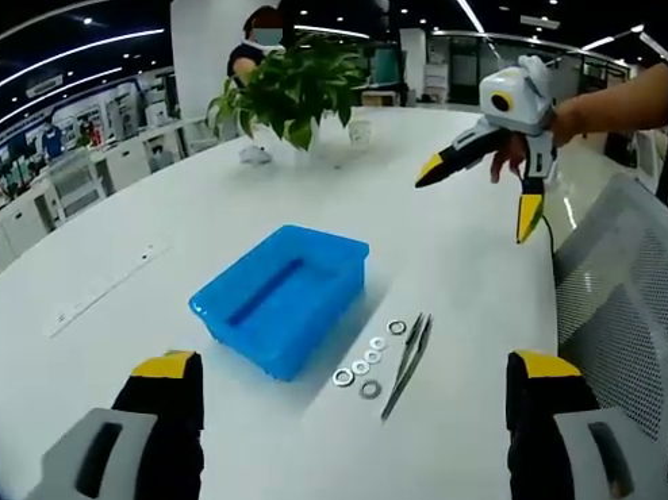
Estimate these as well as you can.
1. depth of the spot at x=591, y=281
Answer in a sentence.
From the viewpoint of this photo, the spot at x=591, y=281 is 27.0 centimetres away.
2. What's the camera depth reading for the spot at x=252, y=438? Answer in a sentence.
Measured from the camera, the spot at x=252, y=438 is 19.0 centimetres away.
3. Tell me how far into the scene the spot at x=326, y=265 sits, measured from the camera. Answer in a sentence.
The depth of the spot at x=326, y=265 is 35.3 centimetres.
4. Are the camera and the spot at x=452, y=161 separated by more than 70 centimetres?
No
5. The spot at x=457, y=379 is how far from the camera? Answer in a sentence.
The depth at the spot at x=457, y=379 is 21.7 centimetres.
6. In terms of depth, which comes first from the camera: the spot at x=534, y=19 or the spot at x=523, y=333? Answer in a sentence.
In the comparison between the spot at x=534, y=19 and the spot at x=523, y=333, the closer to the camera is the spot at x=523, y=333.
